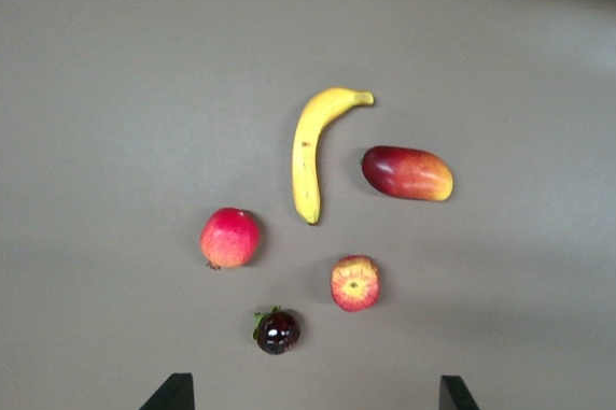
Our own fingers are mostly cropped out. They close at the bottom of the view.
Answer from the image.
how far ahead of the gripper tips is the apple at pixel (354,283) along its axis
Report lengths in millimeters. 367mm along the approach axis.
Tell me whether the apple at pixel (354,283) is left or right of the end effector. Right, I think.
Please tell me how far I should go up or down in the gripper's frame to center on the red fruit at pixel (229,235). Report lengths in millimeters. Move the gripper 35mm up.
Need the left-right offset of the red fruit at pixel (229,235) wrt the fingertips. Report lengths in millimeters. 133mm left, roughly.
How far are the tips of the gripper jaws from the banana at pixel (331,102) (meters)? I estimate 0.449m.
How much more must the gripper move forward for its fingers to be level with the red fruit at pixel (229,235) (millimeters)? The red fruit at pixel (229,235) is 370mm ahead.
